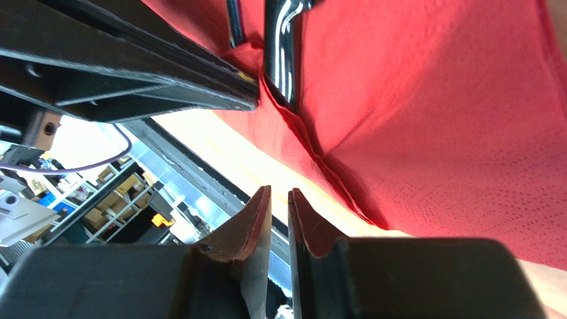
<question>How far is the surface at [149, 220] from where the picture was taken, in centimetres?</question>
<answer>407.3 cm.</answer>
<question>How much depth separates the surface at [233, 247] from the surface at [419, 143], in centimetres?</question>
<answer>2.4 cm.</answer>
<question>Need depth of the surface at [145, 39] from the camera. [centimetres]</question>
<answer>9.6 cm.</answer>
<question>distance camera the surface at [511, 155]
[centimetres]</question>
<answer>7.7 cm.</answer>
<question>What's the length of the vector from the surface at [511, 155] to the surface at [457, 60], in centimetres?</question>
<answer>3.2 cm.</answer>
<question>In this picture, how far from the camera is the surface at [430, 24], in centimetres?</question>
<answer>6.6 cm.</answer>
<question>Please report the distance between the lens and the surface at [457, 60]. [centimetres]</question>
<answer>6.8 cm.</answer>
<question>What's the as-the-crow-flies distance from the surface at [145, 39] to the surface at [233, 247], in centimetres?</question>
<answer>7.6 cm.</answer>
